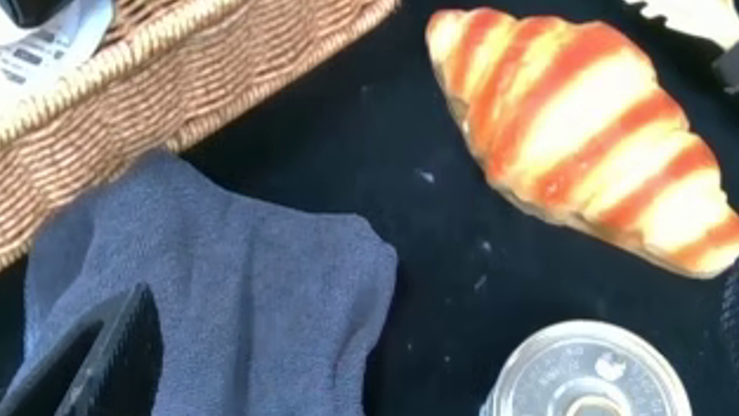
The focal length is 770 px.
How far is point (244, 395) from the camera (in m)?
0.261
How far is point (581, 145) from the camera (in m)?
0.282
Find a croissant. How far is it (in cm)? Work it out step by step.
Pixel: (586, 147)
Opposite edges: (495, 11), (668, 267)
Size in pixels = sqrt((668 - 495)^2 + (267 - 11)^2) = 309 px
Real size: about 12.2 cm
Depth = focal length * real size / size in pixels = 770 * 12.2 / 309 = 30.4 cm
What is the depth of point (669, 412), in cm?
24.9
